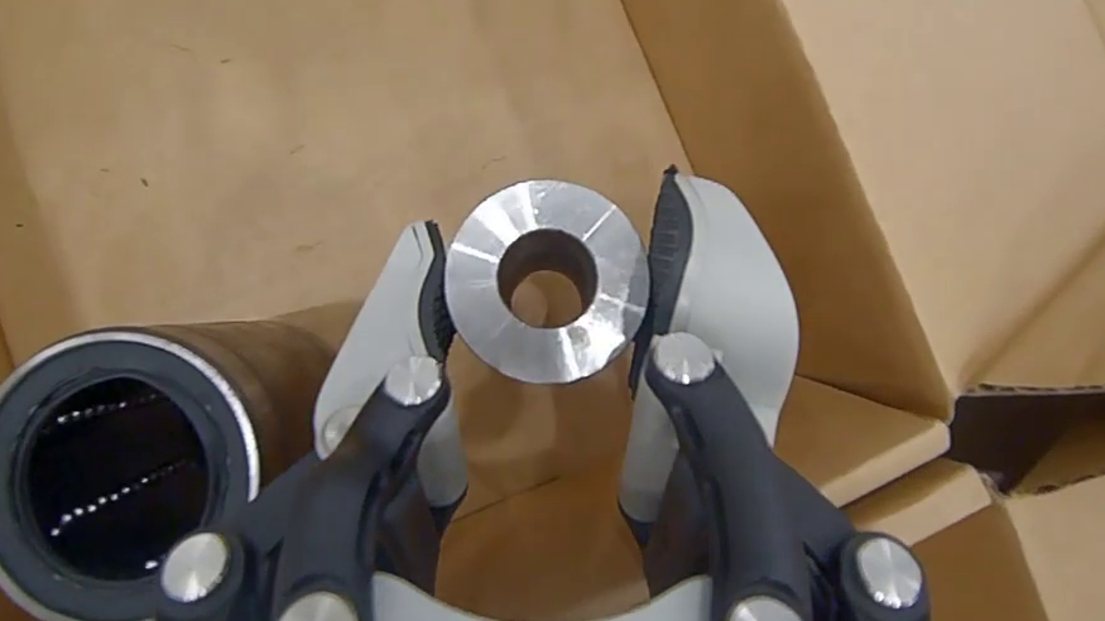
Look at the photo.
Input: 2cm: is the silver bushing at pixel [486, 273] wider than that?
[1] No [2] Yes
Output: 2
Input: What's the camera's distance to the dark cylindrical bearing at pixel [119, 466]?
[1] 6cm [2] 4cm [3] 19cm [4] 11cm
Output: 4
